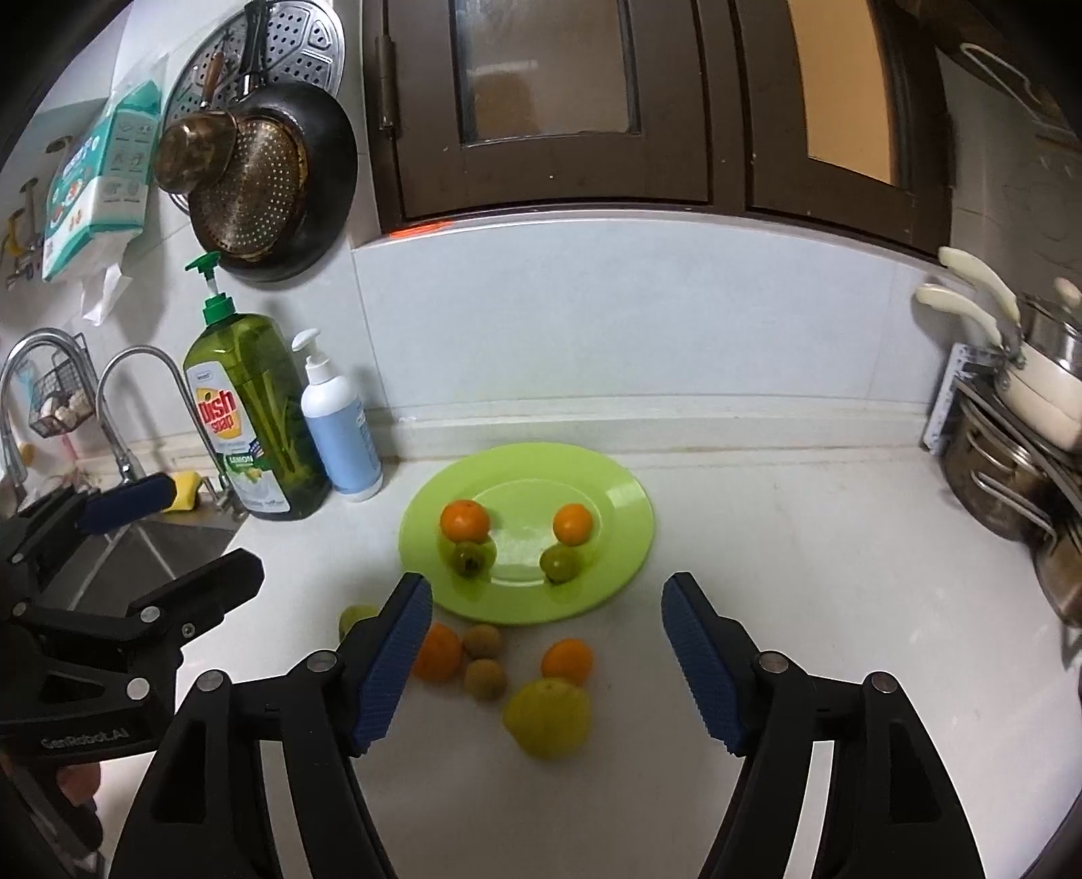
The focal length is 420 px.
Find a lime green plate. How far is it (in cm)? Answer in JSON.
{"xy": [623, 541], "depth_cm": 33.2}
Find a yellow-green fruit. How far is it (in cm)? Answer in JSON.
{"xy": [546, 717], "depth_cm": 19.2}
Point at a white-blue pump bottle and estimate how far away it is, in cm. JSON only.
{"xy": [339, 433], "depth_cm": 36.7}
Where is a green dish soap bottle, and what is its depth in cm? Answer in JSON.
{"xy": [247, 420], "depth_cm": 32.0}
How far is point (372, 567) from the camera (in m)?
0.344
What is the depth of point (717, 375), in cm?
41.2
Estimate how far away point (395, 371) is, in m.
0.428
